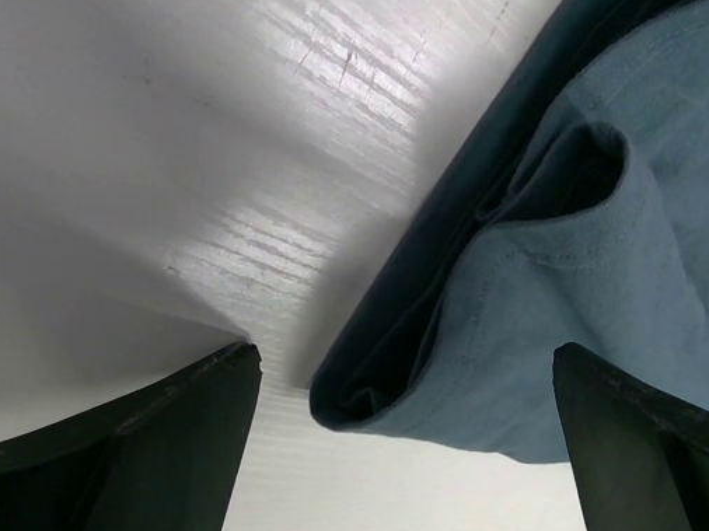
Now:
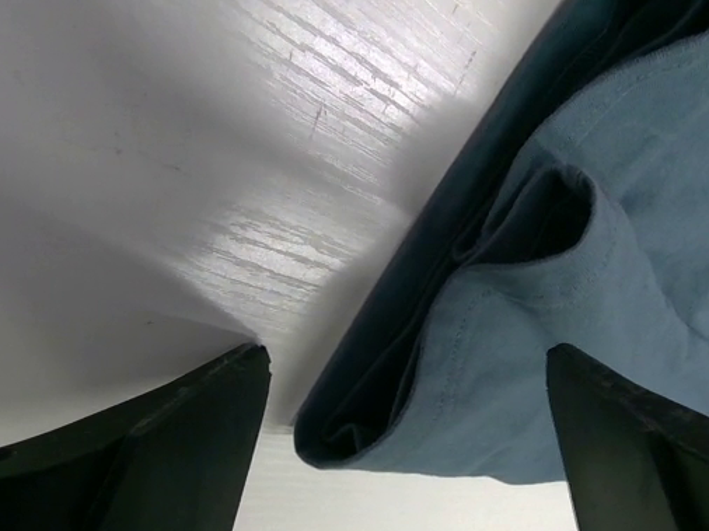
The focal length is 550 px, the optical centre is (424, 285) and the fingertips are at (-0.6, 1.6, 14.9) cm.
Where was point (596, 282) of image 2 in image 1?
[623, 243]
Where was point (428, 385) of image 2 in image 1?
[449, 347]
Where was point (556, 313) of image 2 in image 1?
[582, 275]
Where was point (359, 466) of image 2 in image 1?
[375, 429]
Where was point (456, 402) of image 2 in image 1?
[476, 367]
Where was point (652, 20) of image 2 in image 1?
out of view
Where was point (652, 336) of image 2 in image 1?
[671, 312]
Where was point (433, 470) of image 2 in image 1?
[449, 439]
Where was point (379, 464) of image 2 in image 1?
[395, 428]
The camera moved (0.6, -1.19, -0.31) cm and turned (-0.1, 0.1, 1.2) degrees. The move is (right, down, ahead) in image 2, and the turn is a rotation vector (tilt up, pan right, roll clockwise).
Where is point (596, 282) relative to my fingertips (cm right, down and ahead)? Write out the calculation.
In image 1: (623, 243)
Lens distortion: small
With the camera's turn undone = (623, 243) rotated by (0.1, -0.1, -1.2) degrees = (621, 238)
Parallax in y = 238 - 282 = -44 px
Pixels from centre = 238 - 285 = -47 px
Depth = (focal length * move down - pixels from centre * move ahead) / parallax = (550 * (-1.19) - (-47) * (-0.31)) / (-44) = (-654.5 - 14.57) / (-44) = -669.07 / (-44) = 15.2 cm
Right of the camera = (x - centre x) * depth / focal length = (596 - 424) * 15.2 / 550 = 4.8 cm
Down from the camera = (y - centre y) * depth / focal length = (282 - 285) * 15.2 / 550 = -0.1 cm
Offset = (right, down, depth) - fingertips = (4.8, -0.1, 15.2) - (-0.6, 1.6, 14.9) = (5.4, -1.7, 0.3) cm
Between the fingers? no
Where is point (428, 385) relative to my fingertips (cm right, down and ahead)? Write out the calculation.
In image 1: (449, 347)
Lens distortion: small
With the camera's turn undone = (449, 347) rotated by (0.1, -0.1, -1.2) degrees = (449, 345)
Parallax in y = 345 - 385 = -40 px
Pixels from centre = 345 - 285 = 60 px
Depth = (focal length * move down - pixels from centre * move ahead) / parallax = (550 * (-1.19) - 60 * (-0.31)) / (-40) = (-654.5 - (-18.6)) / (-40) = -635.9 / (-40) = 15.9 cm
Right of the camera = (x - centre x) * depth / focal length = (428 - 424) * 15.9 / 550 = 0.1 cm
Down from the camera = (y - centre y) * depth / focal length = (385 - 285) * 15.9 / 550 = 2.9 cm
Offset = (right, down, depth) - fingertips = (0.1, 2.9, 15.9) - (-0.6, 1.6, 14.9) = (0.7, 1.3, 1.0) cm
Between the fingers? maybe
